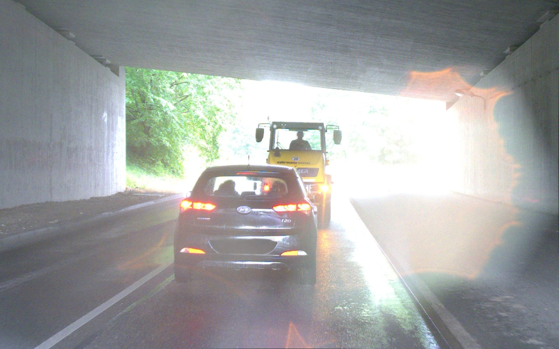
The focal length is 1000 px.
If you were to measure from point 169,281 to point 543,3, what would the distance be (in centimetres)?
1783

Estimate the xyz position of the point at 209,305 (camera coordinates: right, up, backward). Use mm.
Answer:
(-760, -1498, -11145)

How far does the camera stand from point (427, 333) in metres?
8.92

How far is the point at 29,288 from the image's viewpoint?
38.1 ft

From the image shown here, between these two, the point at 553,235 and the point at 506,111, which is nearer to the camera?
the point at 553,235

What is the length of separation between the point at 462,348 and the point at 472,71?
31412 mm

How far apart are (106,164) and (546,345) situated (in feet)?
95.7

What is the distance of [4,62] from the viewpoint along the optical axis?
24367 millimetres

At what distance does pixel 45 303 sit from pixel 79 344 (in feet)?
7.97

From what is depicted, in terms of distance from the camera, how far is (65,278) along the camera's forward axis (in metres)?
12.5

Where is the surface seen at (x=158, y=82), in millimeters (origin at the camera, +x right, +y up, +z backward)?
(-5409, 3987, -45140)

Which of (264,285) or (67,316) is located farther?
(264,285)

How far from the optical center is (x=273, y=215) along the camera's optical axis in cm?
1132

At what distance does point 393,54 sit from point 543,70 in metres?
7.67

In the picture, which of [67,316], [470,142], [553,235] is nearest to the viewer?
[67,316]

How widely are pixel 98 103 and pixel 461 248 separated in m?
20.5

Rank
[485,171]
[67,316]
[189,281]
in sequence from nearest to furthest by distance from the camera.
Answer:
1. [67,316]
2. [189,281]
3. [485,171]

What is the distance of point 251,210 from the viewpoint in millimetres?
11282

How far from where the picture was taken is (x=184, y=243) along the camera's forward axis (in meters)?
11.3

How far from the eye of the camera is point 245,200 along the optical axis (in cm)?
1133

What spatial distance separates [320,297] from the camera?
11.3 meters

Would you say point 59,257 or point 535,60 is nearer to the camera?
point 59,257

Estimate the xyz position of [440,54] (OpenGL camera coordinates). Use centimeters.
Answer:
(566, 402, -3464)
